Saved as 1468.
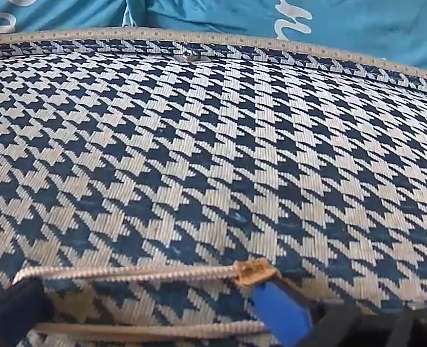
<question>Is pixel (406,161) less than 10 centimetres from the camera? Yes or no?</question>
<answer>no</answer>
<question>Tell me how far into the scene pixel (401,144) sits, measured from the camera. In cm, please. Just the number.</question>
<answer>25</answer>
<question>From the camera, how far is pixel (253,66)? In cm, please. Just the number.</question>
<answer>33</answer>
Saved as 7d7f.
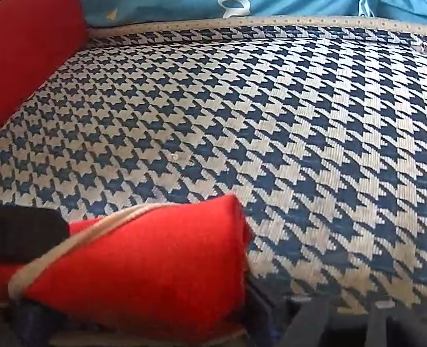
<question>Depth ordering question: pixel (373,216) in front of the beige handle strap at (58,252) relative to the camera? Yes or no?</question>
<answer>no</answer>
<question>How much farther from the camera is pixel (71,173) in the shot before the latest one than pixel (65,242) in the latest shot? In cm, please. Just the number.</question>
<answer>8</answer>
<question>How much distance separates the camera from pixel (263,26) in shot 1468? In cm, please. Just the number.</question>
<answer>35</answer>
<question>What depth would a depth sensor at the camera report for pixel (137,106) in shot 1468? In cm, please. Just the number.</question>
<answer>26</answer>
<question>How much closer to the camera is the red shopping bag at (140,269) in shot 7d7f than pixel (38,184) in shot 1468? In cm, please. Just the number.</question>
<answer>7</answer>
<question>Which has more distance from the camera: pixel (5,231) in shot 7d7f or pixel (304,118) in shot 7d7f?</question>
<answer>pixel (304,118) in shot 7d7f</answer>
